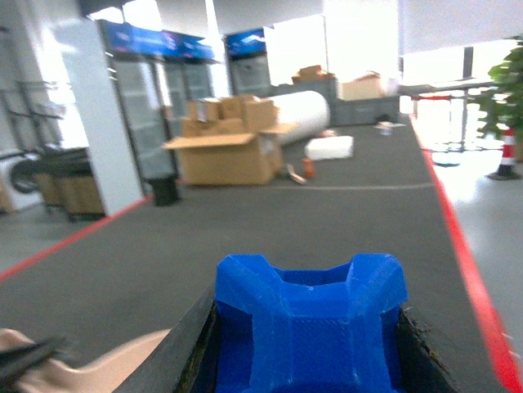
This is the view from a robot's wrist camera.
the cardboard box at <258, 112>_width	0.13 metres
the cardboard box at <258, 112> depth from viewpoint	1.50 metres
